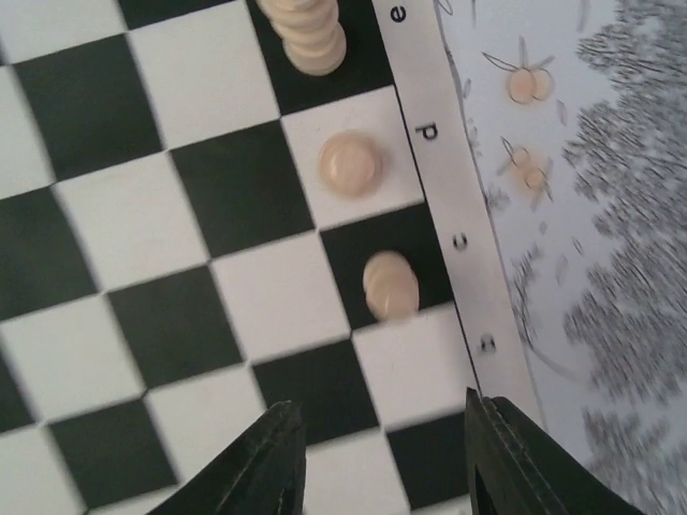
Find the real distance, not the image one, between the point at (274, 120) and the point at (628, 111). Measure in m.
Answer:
0.116 metres
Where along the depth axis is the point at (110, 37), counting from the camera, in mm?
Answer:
146 millimetres
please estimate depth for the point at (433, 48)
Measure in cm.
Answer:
14.2 centimetres
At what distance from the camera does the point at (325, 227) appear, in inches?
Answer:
6.0 inches
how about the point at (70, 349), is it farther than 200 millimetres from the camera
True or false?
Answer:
false
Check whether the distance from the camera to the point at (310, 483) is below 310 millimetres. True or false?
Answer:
true
